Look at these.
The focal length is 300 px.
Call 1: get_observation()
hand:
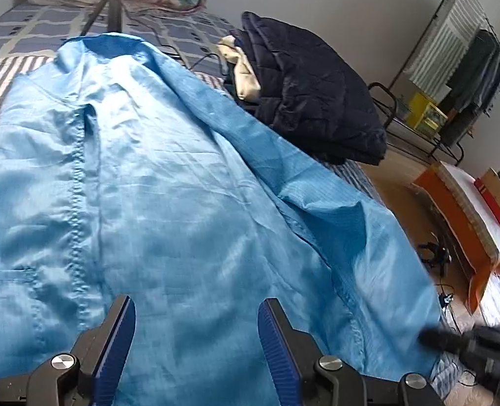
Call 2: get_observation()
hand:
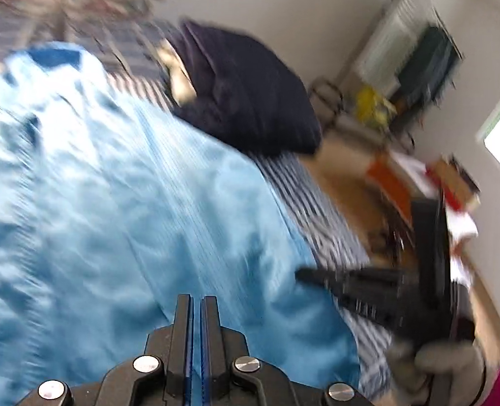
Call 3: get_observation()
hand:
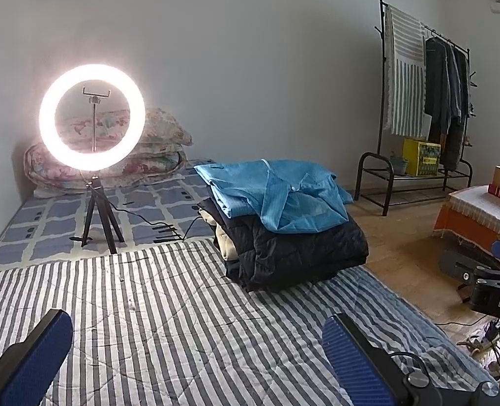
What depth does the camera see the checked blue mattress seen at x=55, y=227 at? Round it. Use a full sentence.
The checked blue mattress seen at x=55, y=227 has a depth from the camera of 84 centimeters.
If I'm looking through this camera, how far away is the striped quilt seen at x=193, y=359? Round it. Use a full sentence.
From the viewpoint of this photo, the striped quilt seen at x=193, y=359 is 41 centimeters away.
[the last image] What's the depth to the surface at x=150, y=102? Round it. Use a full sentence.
The surface at x=150, y=102 has a depth from the camera of 151 centimeters.
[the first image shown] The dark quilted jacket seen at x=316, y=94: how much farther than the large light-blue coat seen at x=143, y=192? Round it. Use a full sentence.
Seen from the camera, the dark quilted jacket seen at x=316, y=94 lies further off than the large light-blue coat seen at x=143, y=192 by about 17 centimeters.
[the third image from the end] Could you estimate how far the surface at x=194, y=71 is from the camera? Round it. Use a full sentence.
The depth of the surface at x=194, y=71 is 69 centimeters.
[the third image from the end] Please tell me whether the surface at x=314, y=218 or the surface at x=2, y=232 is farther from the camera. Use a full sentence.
Measured from the camera, the farther of the surface at x=314, y=218 and the surface at x=2, y=232 is the surface at x=314, y=218.
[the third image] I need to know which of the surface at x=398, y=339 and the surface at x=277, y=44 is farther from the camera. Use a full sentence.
Looking at the surface at x=398, y=339 and the surface at x=277, y=44, the one further back is the surface at x=277, y=44.
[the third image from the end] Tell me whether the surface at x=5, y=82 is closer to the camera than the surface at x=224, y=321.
no
